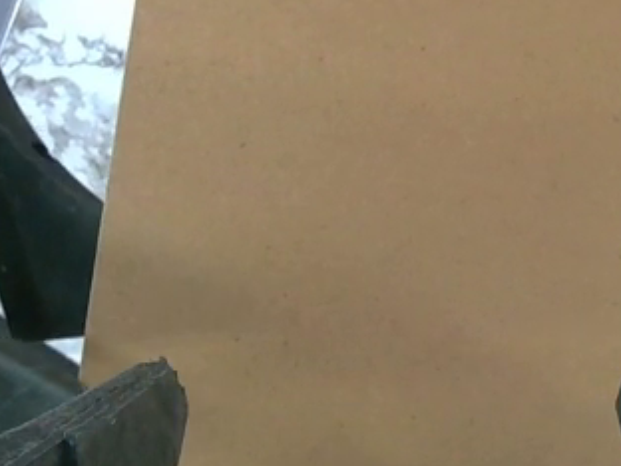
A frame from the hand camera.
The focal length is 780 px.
**closer one? the spot at (472, 451) / the spot at (112, 431)**
spot at (112, 431)

**What's the distance to the spot at (172, 431) from the camera position in millimeters? Digits only.**
148

**How far is the spot at (331, 463) from where the picture was taken in millimeters? Digits only.**
268

**what depth is the spot at (498, 323) at
Answer in millimeters. Digits only.**
300

**Checking: how far is the spot at (416, 70) from my camera right now in millimeters? Digits only.**
284

**how far away is the spot at (172, 106) from the camera in this shot
Answer in millimeters. Digits only.**
251

